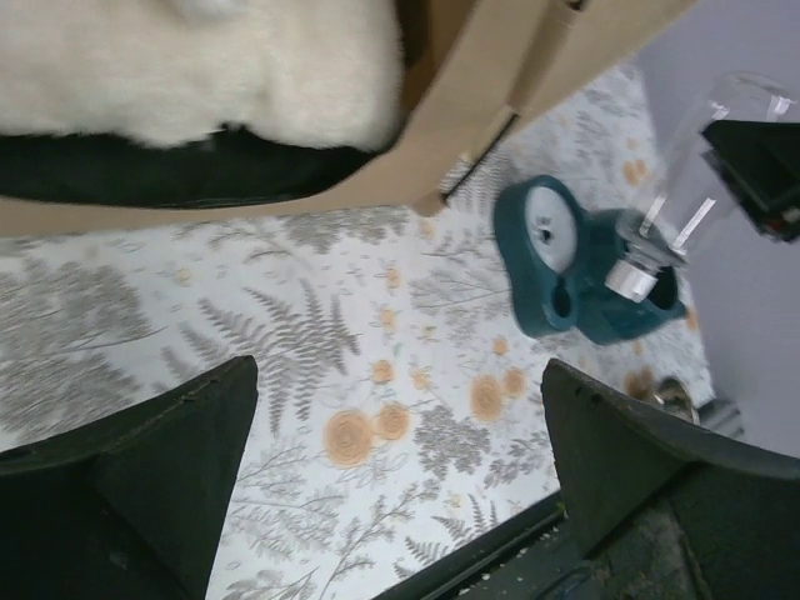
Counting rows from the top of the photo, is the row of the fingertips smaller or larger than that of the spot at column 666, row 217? Larger.
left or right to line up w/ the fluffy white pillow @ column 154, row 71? Left.
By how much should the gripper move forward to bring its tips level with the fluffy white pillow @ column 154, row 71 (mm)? 148 mm.
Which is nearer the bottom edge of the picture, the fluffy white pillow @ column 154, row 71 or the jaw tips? The jaw tips.
